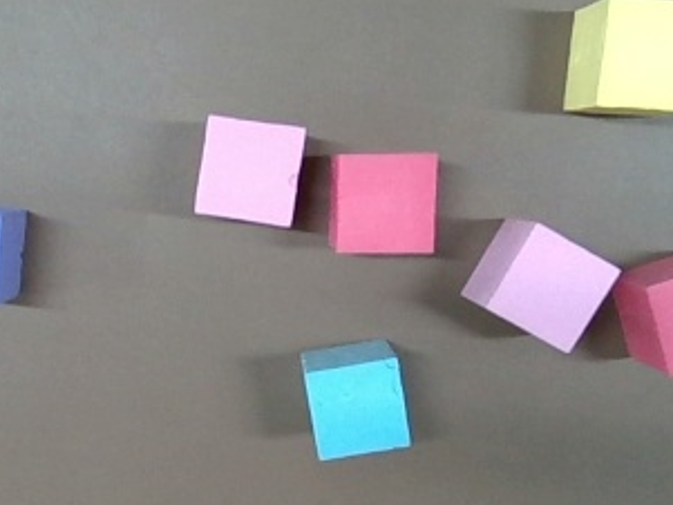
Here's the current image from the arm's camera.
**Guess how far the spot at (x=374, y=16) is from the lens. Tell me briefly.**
58.8 centimeters from the camera.

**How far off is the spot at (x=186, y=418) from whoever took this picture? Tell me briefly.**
Looks like 60.1 centimeters.

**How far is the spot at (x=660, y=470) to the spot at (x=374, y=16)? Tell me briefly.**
Looks like 37.2 centimeters.

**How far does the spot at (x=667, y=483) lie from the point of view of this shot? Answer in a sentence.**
Its depth is about 63.4 centimeters.

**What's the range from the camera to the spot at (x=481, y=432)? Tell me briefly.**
Estimated at 62.0 centimeters.

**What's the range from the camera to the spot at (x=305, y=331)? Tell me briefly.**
Somewhere near 60.2 centimeters.

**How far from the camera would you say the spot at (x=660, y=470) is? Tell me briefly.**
63.3 centimeters or so.

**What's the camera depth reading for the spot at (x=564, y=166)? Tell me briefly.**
60.9 centimeters, roughly.

